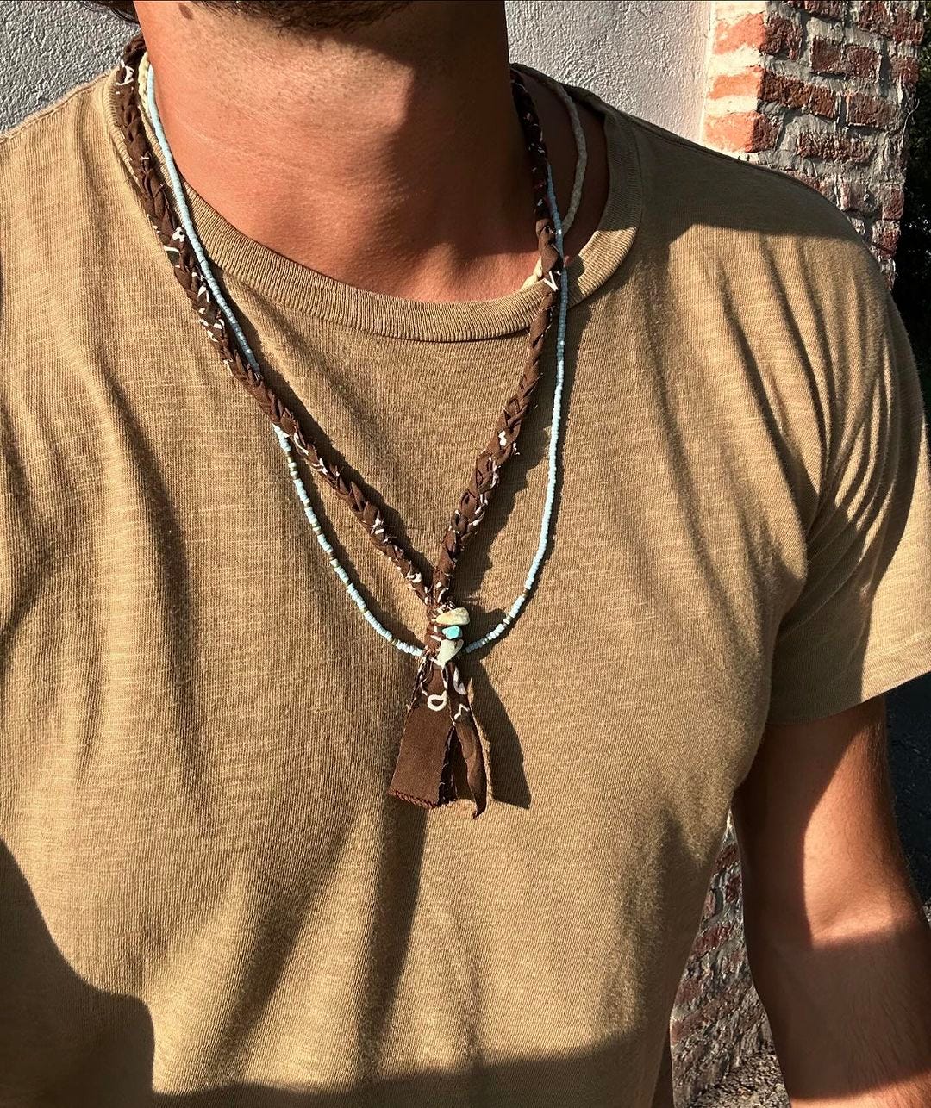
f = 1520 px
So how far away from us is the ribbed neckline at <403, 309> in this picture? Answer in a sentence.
The depth of the ribbed neckline at <403, 309> is 0.651 m.

